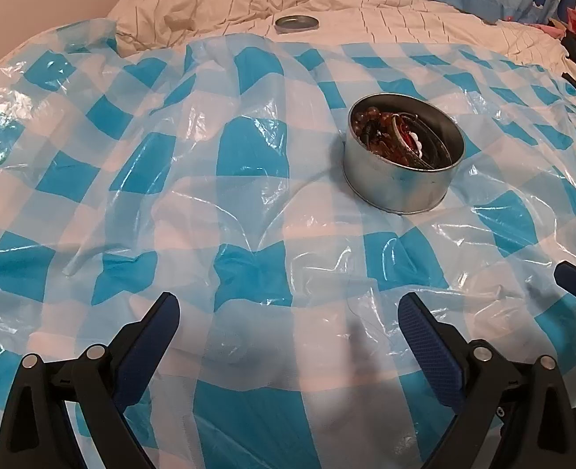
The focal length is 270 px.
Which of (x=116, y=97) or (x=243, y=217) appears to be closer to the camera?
(x=243, y=217)

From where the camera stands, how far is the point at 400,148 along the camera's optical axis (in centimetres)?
19.1

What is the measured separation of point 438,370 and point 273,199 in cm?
16.0

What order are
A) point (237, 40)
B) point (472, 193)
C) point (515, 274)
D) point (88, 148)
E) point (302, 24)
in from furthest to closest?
point (302, 24)
point (237, 40)
point (88, 148)
point (472, 193)
point (515, 274)

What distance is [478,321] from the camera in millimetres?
140

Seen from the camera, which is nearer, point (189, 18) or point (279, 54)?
point (279, 54)

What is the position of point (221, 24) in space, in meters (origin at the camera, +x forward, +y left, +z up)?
(0.534, 0.173, 0.537)

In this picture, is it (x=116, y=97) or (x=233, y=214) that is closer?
(x=233, y=214)

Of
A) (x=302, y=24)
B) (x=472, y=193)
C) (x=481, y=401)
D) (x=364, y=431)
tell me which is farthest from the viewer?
(x=302, y=24)

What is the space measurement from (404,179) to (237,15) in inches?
27.33

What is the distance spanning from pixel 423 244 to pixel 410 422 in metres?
0.119

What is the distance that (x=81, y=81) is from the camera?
0.222 meters

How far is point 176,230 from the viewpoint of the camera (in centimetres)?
19.6

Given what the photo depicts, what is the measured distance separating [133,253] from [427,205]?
0.781ft

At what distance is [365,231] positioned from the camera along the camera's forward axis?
189 millimetres

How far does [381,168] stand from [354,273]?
0.073 m

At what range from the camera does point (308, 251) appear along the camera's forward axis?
18.5 cm

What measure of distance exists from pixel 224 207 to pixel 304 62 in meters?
0.275

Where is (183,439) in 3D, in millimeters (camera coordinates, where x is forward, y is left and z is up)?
(97, 50, -100)

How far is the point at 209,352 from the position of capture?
0.431ft

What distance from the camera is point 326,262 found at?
0.179 m

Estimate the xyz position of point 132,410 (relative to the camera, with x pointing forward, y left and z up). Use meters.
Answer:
(0.114, 0.089, -0.103)

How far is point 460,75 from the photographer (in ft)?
0.928
